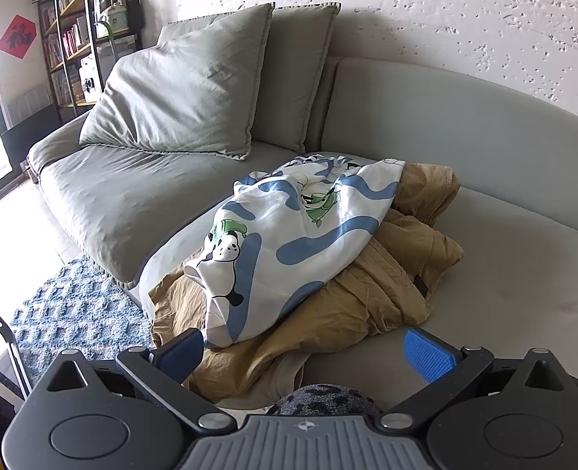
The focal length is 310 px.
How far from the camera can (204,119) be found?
0.76 metres

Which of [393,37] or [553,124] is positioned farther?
[393,37]

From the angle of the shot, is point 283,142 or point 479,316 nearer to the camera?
point 479,316

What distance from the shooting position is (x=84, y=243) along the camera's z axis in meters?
0.61

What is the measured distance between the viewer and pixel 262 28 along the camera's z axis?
0.71 meters

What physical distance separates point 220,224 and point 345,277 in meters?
0.15

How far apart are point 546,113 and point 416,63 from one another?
0.39 m

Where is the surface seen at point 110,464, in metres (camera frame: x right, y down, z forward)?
(-0.035, 0.042, 0.039)

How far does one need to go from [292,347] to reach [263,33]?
31.39 inches

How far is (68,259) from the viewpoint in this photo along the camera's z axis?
107.6 cm

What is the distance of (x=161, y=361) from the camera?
9.5 centimetres

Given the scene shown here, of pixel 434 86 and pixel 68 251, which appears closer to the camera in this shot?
pixel 434 86

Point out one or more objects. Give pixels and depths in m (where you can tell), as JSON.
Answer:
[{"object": "grey sofa seat", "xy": [513, 280], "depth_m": 0.393}, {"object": "blue patterned rug", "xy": [65, 314], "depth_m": 0.841}, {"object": "tan garment", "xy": [358, 297], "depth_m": 0.310}, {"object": "bookshelf", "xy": [82, 33]}]

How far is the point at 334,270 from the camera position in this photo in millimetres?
323

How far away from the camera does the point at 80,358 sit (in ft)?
0.26

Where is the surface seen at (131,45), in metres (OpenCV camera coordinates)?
(-0.906, -1.084, 1.357)

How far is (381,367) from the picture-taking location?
29.5cm

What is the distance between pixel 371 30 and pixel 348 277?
802 mm
